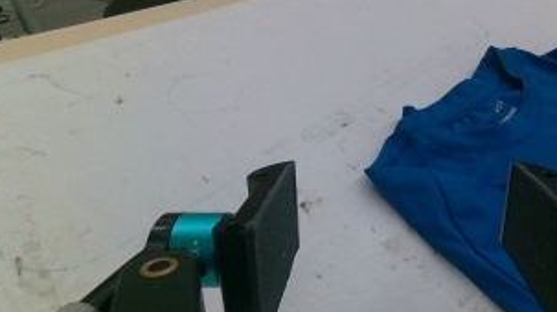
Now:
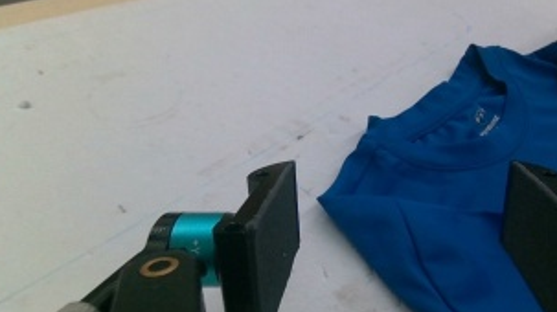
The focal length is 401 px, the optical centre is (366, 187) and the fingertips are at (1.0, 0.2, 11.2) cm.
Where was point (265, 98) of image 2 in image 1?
[313, 93]
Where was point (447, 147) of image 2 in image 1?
[471, 132]
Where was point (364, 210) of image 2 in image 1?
[404, 178]
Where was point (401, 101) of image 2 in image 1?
[430, 95]
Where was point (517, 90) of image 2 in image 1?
[532, 86]
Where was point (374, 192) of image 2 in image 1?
[411, 165]
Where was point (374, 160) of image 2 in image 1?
[409, 141]
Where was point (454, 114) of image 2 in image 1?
[477, 106]
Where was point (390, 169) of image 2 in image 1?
[424, 149]
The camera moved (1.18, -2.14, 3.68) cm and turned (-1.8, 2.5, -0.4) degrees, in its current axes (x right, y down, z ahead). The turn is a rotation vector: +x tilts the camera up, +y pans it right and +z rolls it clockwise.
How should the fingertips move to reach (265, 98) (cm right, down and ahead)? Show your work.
Same point in image 1: (313, 93)
Lens distortion: small
With the camera's turn undone = (313, 93) rotated by (1.8, -2.5, 0.4) degrees = (295, 78)
Shift in x = 295 - 265 = 30 px
Pixels from centre = 295 - 366 = -71 px
Depth = (focal length * move right - pixels from centre * move ahead) / shift = (401 * 1.18 - (-71) * 3.68) / 30 = (473.18 - (-261.28)) / 30 = 734.46 / 30 = 24.5 cm
Right of the camera = (x - centre x) * depth / focal length = (265 - 366) * 24.5 / 401 = -6.2 cm
Down from the camera = (y - centre y) * depth / focal length = (98 - 187) * 24.5 / 401 = -5.4 cm
From the fingertips = (right, down, depth) - fingertips = (-6.2, -5.4, 24.5) - (1.0, 0.2, 11.2) = (-7.2, -5.6, 13.3) cm
Is that point where the fingertips would close? no
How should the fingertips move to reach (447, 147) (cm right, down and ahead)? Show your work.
Same point in image 1: (471, 132)
Lens distortion: small
With the camera's turn undone = (471, 132) rotated by (1.8, -2.5, 0.4) degrees = (453, 120)
Shift in y = 120 - 147 = -27 px
Pixels from centre = 120 - 187 = -67 px
Depth = (focal length * move down - pixels from centre * move ahead) / shift = (401 * (-2.14) - (-67) * 3.68) / (-27) = (-858.14 - (-246.56)) / (-27) = -611.58 / (-27) = 22.7 cm
Right of the camera = (x - centre x) * depth / focal length = (447 - 366) * 22.7 / 401 = 4.6 cm
Down from the camera = (y - centre y) * depth / focal length = (147 - 187) * 22.7 / 401 = -2.3 cm
From the fingertips = (right, down, depth) - fingertips = (4.6, -2.3, 22.7) - (1.0, 0.2, 11.2) = (3.6, -2.5, 11.5) cm
Is that point where the fingertips would close? no
